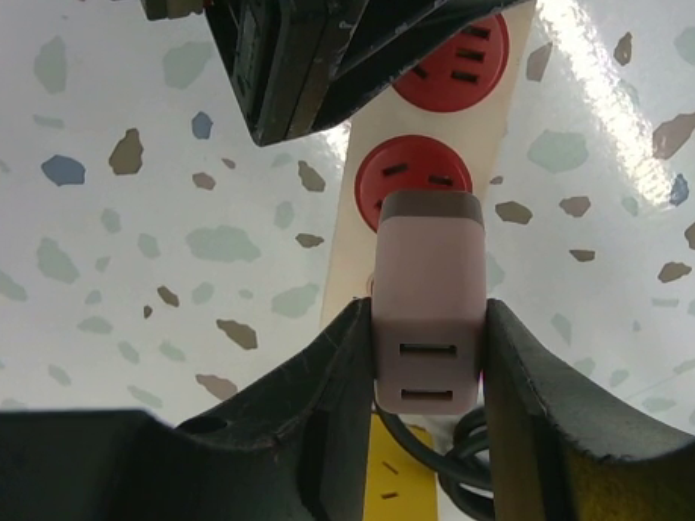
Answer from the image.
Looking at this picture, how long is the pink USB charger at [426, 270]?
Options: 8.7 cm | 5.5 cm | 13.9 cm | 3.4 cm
5.5 cm
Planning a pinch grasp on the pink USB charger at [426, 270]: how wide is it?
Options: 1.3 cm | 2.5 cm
2.5 cm
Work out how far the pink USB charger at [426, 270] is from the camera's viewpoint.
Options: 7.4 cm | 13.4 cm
13.4 cm
